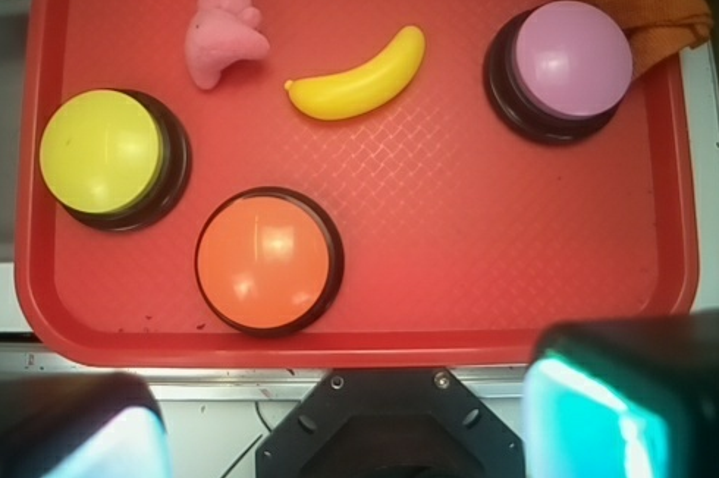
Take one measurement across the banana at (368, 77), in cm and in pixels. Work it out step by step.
True size ≈ 8.4 cm
Edges: (299, 110), (424, 52)
Apparent size = √((424 − 299)² + (110 − 52)²) = 138 px
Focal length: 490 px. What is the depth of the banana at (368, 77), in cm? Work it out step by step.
Depth = focal length × true size ÷ apparent size = 490 × 8.4 ÷ 138 = 29.8 cm
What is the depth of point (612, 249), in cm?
29.5
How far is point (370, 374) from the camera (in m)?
0.273
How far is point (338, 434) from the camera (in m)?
0.259
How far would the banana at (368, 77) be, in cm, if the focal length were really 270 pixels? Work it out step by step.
Depth = focal length × true size ÷ apparent size = 270 × 8.4 ÷ 138 = 16.4 cm
